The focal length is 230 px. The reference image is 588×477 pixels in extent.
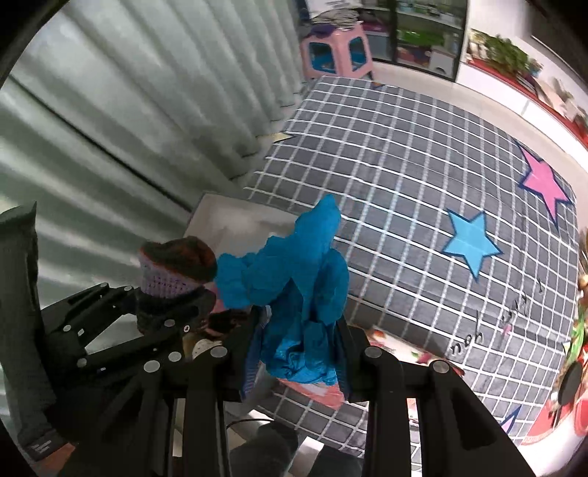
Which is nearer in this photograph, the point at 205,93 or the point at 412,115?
the point at 412,115

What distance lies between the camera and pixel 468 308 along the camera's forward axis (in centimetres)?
28.1

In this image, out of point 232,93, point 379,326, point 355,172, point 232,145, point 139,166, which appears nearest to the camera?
point 379,326

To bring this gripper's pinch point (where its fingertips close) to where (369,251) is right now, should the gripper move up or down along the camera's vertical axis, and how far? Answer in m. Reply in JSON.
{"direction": "up", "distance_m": 0.034}

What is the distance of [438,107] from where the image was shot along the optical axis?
371 mm

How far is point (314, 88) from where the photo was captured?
473 mm

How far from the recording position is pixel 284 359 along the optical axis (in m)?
0.090

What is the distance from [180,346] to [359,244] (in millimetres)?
304

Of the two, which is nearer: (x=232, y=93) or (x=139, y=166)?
(x=139, y=166)

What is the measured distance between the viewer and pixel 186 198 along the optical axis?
2.769ft

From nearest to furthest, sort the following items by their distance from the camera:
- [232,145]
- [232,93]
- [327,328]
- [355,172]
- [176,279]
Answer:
1. [327,328]
2. [176,279]
3. [355,172]
4. [232,93]
5. [232,145]

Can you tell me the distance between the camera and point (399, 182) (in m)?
0.364

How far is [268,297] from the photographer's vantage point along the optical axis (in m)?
0.095

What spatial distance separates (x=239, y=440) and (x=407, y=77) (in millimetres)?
2312

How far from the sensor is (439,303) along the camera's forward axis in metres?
0.299

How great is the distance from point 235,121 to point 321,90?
23.79 inches

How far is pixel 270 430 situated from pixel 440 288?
530 millimetres

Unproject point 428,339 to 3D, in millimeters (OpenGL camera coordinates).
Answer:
(208, -139, -289)

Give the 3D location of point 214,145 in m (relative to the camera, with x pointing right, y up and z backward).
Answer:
(-0.354, 0.462, -0.880)

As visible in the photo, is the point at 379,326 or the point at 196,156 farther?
the point at 196,156

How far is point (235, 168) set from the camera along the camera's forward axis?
3.524 ft

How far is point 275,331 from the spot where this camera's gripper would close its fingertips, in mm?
37

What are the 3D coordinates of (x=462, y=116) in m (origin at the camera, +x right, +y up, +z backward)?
(0.391, 0.312, -0.352)

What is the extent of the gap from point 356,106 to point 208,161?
66.2cm

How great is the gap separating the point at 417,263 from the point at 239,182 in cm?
102.7

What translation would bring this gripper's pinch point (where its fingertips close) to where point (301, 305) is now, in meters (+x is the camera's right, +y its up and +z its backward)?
(0.002, 0.014, 0.038)

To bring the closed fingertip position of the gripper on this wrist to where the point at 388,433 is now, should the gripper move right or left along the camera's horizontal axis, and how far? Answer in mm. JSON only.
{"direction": "right", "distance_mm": 23}
